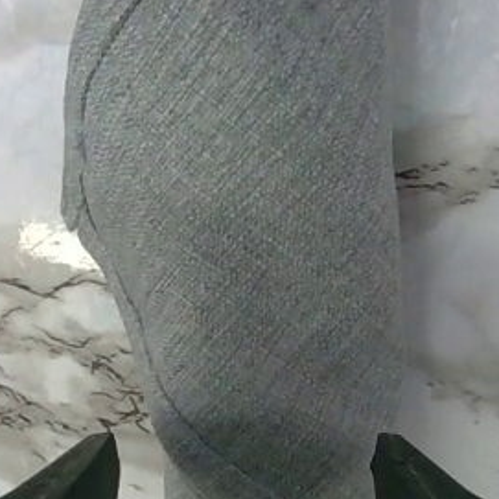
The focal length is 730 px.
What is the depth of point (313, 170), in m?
0.14
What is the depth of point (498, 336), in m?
0.17
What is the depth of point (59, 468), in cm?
12.3
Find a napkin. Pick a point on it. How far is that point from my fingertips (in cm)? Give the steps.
Where the fingertips would meet: at (244, 451), depth ≈ 14.9 cm
Napkin: at (253, 242), depth ≈ 14.1 cm
Forward = object depth - fingertip depth = 14.1 - 14.9 = -0.8 cm
Right of the fingertips ≈ 0.2 cm
Down from the fingertips ≈ -4.2 cm
Distance = sqrt(forward^2 + right^2 + down^2) = sqrt((-0.8)^2 + 0.2^2 + (-4.2)^2) = 4.3 cm
